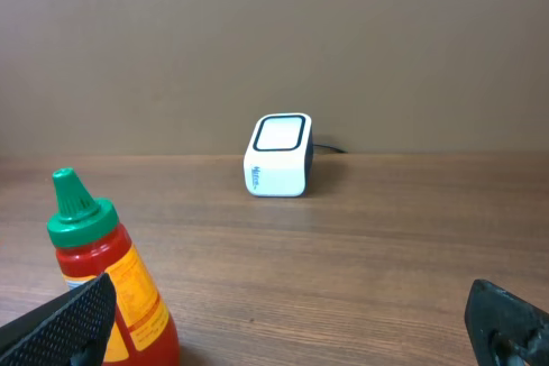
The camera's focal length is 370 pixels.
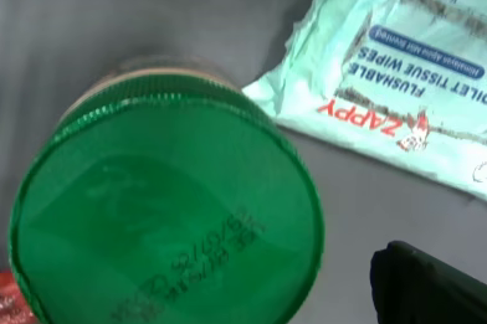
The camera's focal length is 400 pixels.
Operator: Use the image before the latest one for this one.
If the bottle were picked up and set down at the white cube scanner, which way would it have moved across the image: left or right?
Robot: right
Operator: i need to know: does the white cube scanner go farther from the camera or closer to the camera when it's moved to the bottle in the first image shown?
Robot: closer
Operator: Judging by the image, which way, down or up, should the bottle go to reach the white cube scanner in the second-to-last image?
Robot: up
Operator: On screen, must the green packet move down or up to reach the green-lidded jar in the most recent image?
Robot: down
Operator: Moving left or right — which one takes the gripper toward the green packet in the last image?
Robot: right
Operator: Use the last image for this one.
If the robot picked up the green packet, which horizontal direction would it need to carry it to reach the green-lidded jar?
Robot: left
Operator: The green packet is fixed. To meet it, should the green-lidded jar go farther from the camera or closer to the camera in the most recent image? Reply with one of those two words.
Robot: farther
